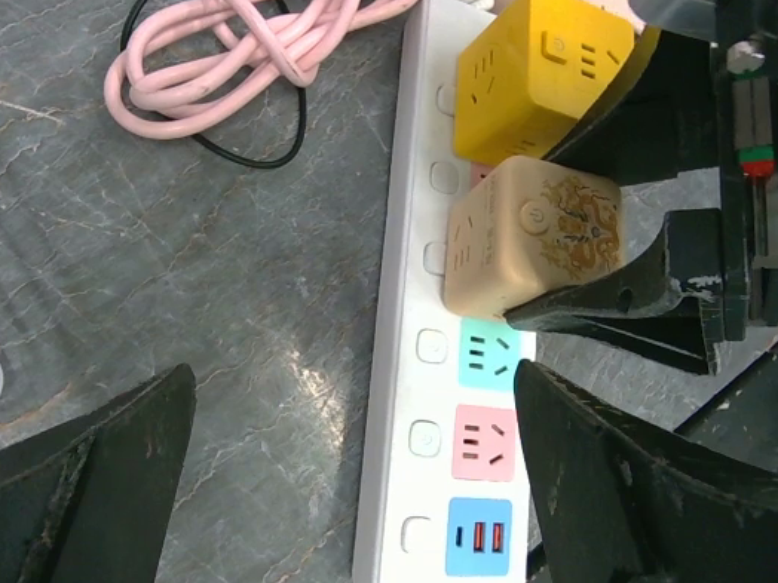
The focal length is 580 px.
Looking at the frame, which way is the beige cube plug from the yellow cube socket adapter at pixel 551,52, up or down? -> Down
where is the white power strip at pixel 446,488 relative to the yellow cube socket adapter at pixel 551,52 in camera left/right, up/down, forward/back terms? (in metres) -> Left 0.041 m, then down 0.187 m, then forward 0.021 m
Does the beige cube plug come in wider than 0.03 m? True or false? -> True
